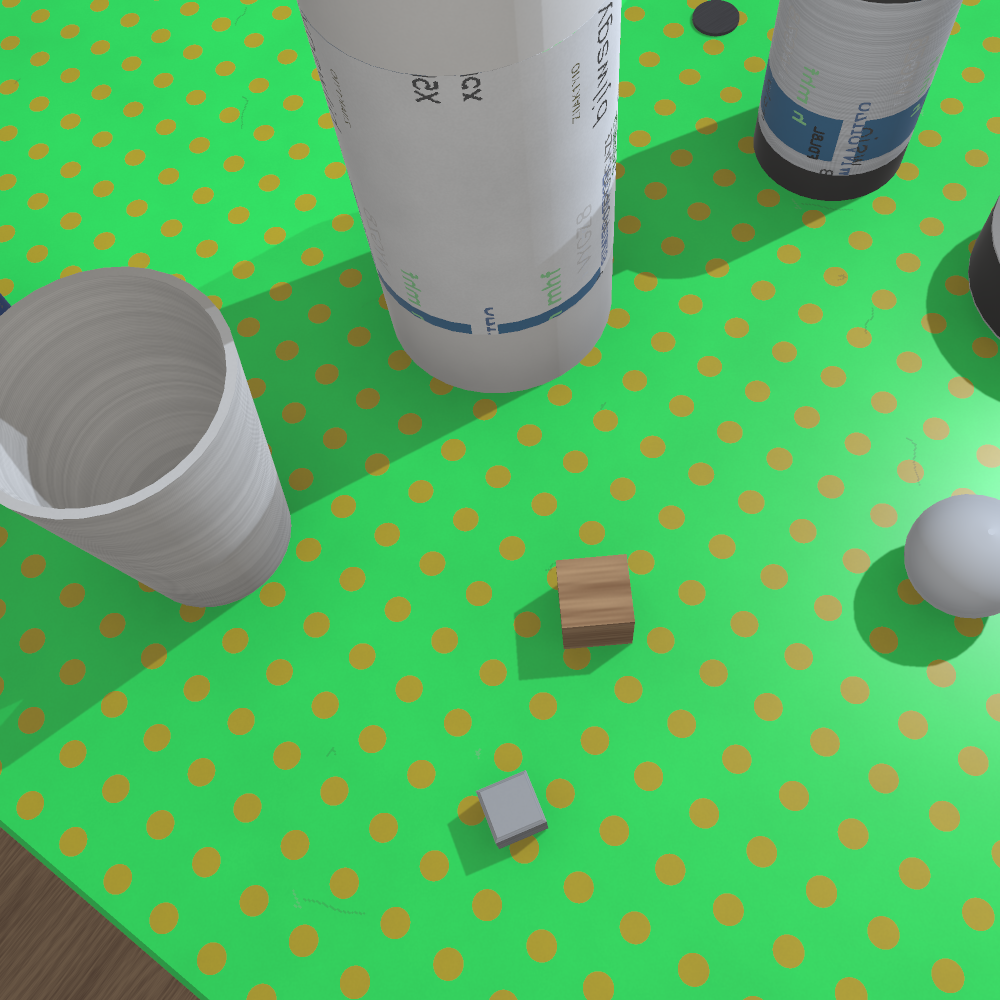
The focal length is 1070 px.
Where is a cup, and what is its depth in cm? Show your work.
Location: (126, 421)
Opposite edges: (69, 276), (175, 601)
Span in pixels = sqrt((175 - 69)^2 + (601 - 276)^2) = 342 px
Physical span: about 11.3 cm
Depth = focal length * physical span / span in pixels = 1070 * 11.3 / 342 = 35.4 cm
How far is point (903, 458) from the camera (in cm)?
38.1
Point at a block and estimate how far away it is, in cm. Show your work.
Location: (512, 809)
Opposite edges: (500, 781), (523, 838)
Span in pixels = sqrt((523 - 500)^2 + (838 - 781)^2) = 61 px
Physical span: about 1.8 cm
Depth = focal length * physical span / span in pixels = 1070 * 1.8 / 61 = 31.6 cm
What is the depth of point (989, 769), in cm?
33.4
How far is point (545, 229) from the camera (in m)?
0.325
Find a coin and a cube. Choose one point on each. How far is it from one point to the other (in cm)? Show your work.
Coin: pixel (715, 18), depth: about 47.4 cm
Cube: pixel (595, 601), depth: about 34.3 cm
Offset across the image: about 25.5 cm
Depth offset = 47.4 - 34.3 = 13.1 cm
Straight-line distance = sqrt(offset across the image^2 + depth offset^2) = sqrt(25.5^2 + 13.1^2) = 28.7 cm
